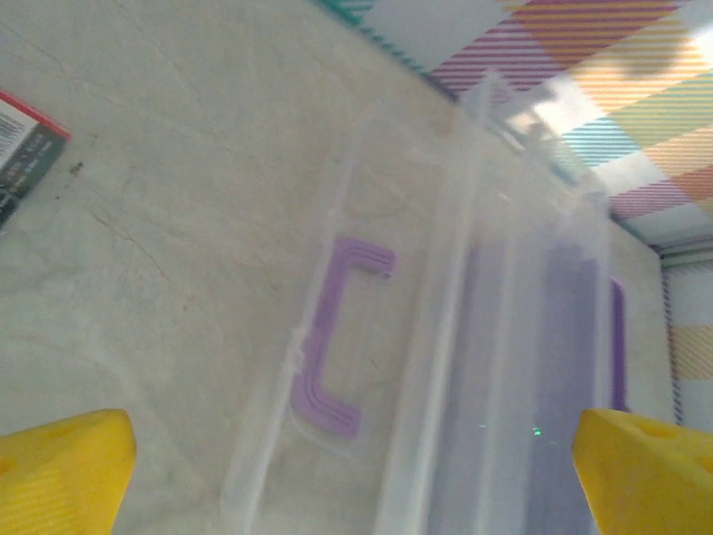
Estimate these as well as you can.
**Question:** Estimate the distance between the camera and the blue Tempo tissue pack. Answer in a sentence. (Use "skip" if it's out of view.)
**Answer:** skip

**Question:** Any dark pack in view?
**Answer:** yes

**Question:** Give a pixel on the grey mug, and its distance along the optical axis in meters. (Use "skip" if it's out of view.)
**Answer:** skip

